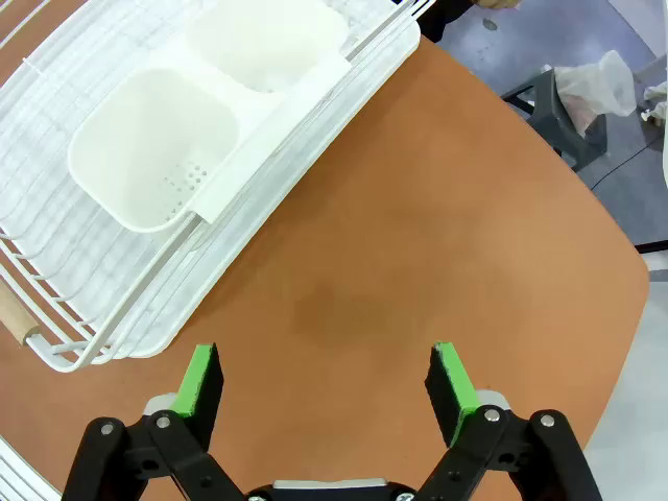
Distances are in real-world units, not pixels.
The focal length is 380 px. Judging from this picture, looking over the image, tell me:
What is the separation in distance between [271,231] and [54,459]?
0.966ft

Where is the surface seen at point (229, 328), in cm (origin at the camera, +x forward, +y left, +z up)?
(28.4, 8.2, -5.5)

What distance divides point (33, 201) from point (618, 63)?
4.408 ft

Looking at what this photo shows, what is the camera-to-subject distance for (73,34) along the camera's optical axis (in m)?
0.281

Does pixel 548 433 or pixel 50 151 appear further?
pixel 50 151

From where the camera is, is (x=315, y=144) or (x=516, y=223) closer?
(x=315, y=144)

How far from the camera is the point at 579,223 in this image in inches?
13.82

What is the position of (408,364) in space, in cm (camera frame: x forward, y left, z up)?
(30.4, -6.2, -8.9)

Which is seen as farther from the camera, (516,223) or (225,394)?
(516,223)

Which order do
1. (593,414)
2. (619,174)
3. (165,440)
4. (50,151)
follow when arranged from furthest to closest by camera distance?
(619,174)
(593,414)
(50,151)
(165,440)

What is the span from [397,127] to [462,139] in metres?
0.066

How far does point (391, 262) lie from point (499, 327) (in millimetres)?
120

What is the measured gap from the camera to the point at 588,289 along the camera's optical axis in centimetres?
34.6

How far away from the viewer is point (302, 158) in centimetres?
29.3

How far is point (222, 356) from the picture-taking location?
0.918ft

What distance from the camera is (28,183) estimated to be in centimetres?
26.4

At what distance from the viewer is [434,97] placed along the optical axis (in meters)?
0.336

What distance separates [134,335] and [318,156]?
0.206 meters

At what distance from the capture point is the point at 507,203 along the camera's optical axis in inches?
13.25

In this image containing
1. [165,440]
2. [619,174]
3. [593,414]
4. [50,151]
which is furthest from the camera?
[619,174]

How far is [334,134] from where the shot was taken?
30.0cm

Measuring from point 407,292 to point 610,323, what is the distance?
26.1cm

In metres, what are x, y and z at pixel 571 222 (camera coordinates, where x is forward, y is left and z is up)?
(0.349, -0.252, 0.037)
